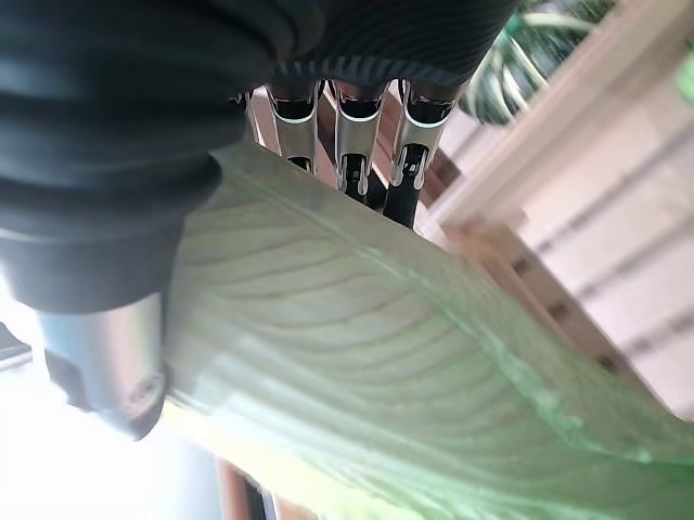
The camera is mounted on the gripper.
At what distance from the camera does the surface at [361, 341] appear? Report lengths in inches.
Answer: 3.7 inches
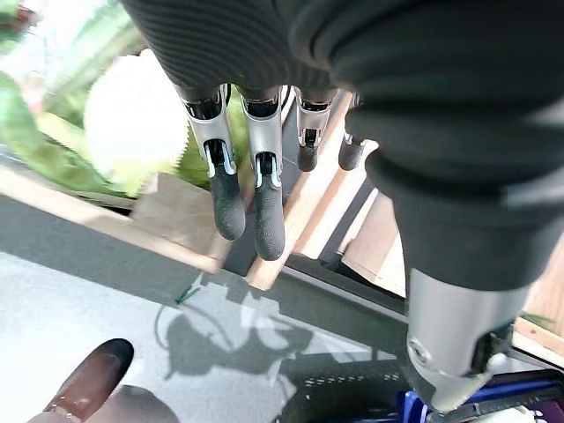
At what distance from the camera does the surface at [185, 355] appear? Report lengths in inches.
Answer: 23.7 inches
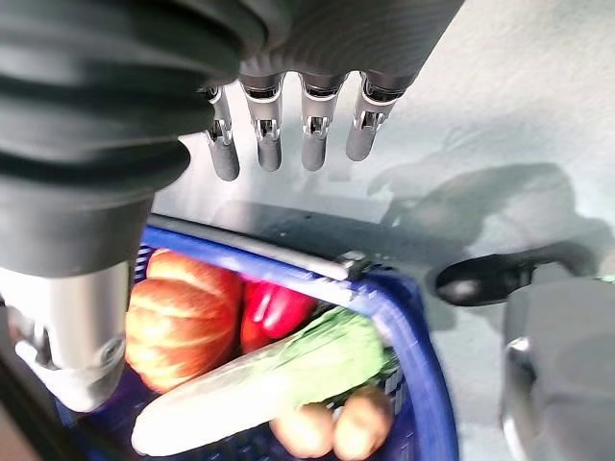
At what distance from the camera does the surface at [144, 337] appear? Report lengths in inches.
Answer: 16.3 inches
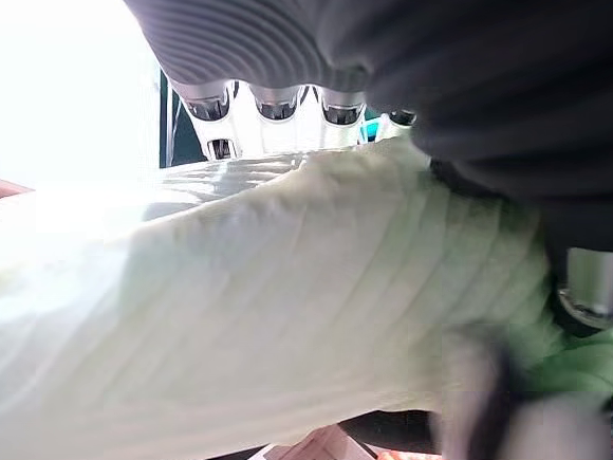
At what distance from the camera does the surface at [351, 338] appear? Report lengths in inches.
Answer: 3.3 inches
